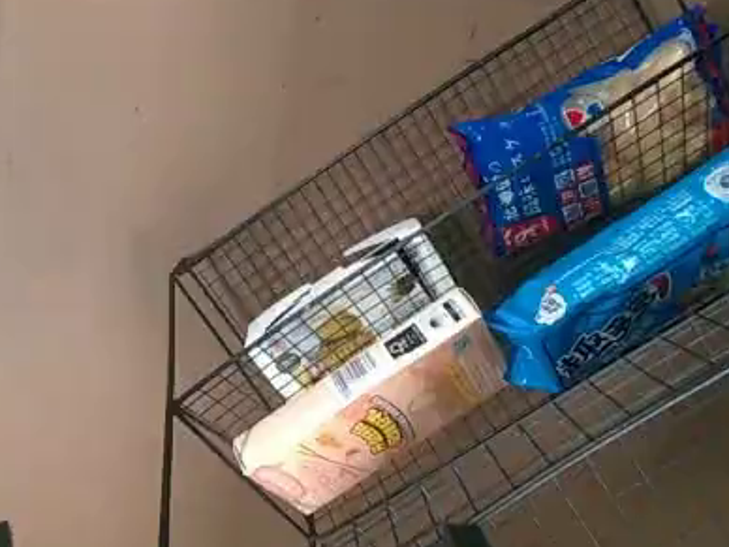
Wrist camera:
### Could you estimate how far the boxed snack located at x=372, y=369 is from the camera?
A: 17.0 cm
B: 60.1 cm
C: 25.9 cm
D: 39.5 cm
D

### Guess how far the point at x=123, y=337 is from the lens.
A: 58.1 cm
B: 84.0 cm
A

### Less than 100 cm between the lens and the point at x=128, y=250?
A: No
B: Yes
B

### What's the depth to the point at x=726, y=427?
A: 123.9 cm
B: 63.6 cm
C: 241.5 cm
B

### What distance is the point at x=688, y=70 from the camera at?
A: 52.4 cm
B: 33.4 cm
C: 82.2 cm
A

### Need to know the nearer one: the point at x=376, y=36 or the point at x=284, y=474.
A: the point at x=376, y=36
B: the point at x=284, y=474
B

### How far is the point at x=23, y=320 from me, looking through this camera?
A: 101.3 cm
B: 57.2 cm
B

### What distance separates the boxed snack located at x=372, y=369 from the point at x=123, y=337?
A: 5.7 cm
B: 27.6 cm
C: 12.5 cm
B

